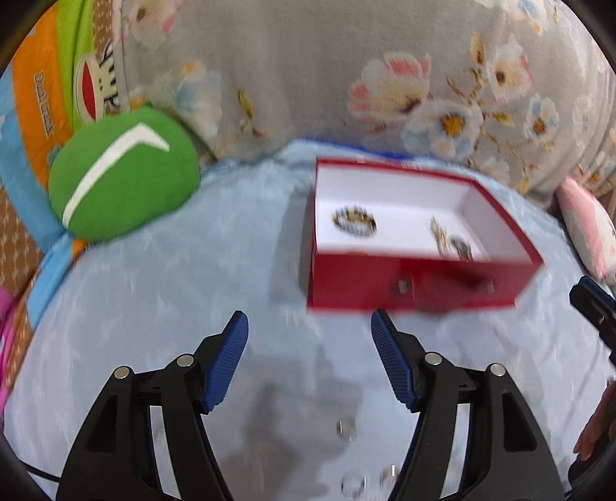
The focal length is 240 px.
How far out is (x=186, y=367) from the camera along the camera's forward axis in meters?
0.07

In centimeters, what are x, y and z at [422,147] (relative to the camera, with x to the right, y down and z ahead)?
(28.0, -25.0, 49.5)

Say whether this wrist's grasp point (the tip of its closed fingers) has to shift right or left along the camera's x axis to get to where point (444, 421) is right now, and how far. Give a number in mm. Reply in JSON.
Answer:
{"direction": "right", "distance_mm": 37}

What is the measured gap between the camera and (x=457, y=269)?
0.21m

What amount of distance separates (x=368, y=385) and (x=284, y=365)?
0.279 feet

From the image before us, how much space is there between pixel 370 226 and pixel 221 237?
238 mm

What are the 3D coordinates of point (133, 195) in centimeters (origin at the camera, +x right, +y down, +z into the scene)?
(-32.4, -10.2, 34.6)

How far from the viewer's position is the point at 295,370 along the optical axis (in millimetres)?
209

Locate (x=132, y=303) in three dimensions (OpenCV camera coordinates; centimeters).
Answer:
(-23.6, 7.1, 25.0)

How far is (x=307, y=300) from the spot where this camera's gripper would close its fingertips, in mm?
146

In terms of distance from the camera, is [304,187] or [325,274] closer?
[325,274]

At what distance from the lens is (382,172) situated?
0.39 metres

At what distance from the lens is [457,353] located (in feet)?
0.71

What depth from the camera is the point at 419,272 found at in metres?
0.22

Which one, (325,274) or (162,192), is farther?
(162,192)

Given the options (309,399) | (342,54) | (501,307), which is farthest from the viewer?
(342,54)

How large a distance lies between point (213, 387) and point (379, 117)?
541mm

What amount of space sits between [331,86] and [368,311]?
42.4 cm

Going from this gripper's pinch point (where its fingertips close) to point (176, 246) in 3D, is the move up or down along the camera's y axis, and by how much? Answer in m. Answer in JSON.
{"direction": "up", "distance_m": 0.041}

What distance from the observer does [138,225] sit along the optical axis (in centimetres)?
36.6

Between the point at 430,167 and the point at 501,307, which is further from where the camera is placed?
the point at 430,167

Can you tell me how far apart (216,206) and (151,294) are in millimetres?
201

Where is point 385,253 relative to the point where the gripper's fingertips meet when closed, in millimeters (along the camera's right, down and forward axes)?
(70, -32, 75)

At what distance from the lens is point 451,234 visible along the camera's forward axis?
0.38 meters

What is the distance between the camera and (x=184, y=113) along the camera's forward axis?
412mm

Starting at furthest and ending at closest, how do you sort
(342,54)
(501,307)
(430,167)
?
(430,167), (342,54), (501,307)

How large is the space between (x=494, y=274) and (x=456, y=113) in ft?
1.34
